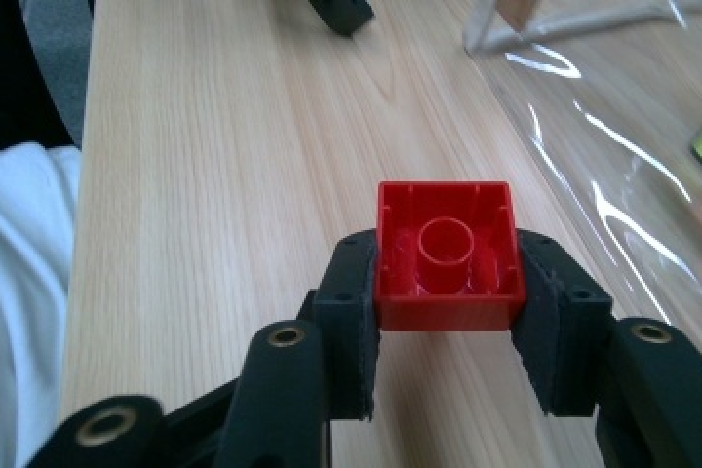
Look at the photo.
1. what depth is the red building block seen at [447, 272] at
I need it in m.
About 0.088 meters.
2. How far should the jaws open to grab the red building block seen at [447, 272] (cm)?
About 3.0 centimeters.
